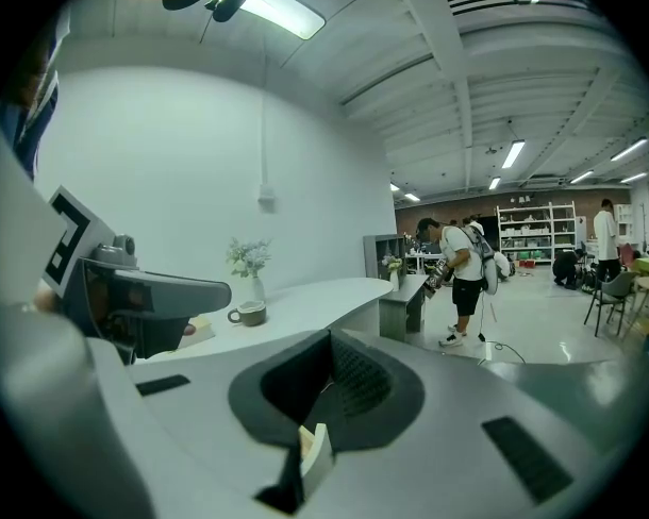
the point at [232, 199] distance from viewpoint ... 75 centimetres
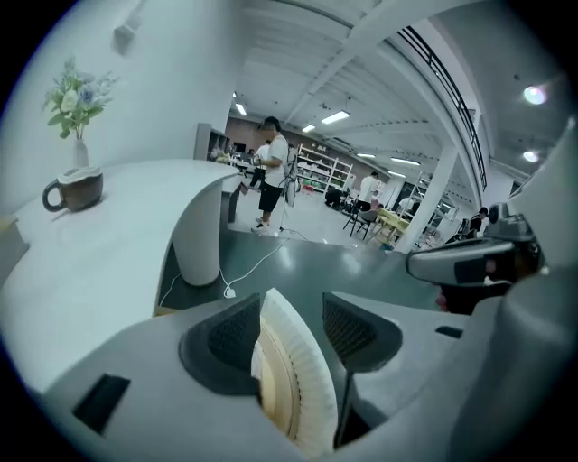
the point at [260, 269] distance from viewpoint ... 111 centimetres
